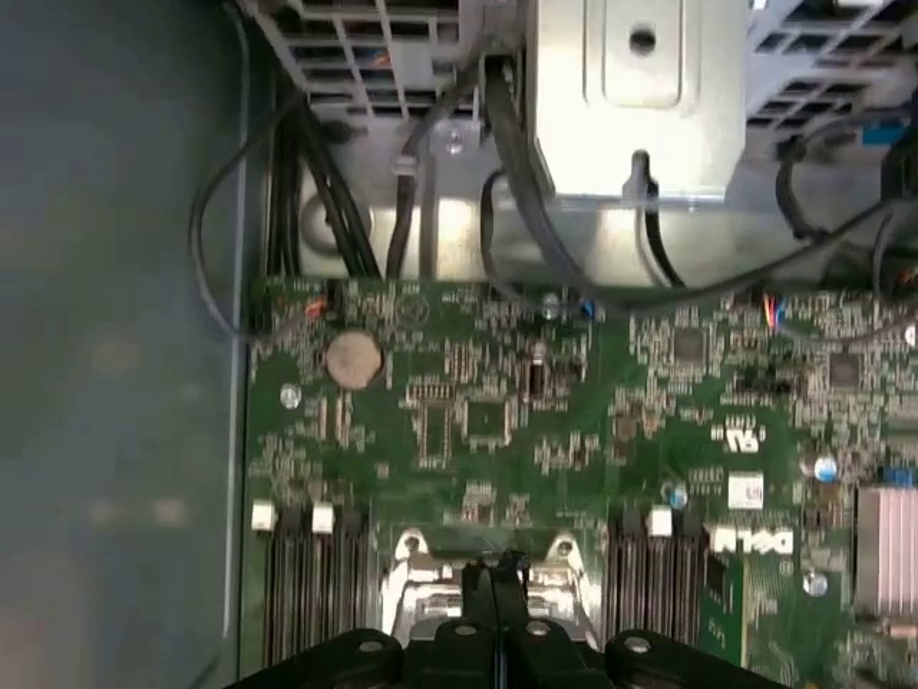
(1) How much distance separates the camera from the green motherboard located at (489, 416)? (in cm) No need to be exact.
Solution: 21
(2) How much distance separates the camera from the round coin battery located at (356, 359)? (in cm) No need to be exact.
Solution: 21
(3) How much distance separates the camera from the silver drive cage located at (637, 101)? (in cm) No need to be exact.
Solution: 13
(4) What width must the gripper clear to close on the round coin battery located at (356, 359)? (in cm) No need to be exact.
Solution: 2
